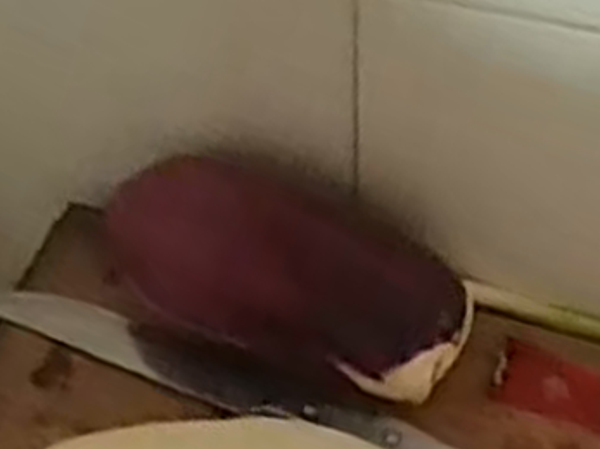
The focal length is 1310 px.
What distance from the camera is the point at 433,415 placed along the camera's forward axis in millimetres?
542

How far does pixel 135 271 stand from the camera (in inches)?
22.14

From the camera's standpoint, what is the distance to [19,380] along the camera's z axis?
0.558 metres

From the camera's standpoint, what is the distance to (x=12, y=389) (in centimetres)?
55.7

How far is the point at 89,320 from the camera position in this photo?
602 mm

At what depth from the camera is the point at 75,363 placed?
57.7 cm

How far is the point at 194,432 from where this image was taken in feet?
1.589

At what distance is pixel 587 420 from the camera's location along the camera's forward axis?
54.6cm
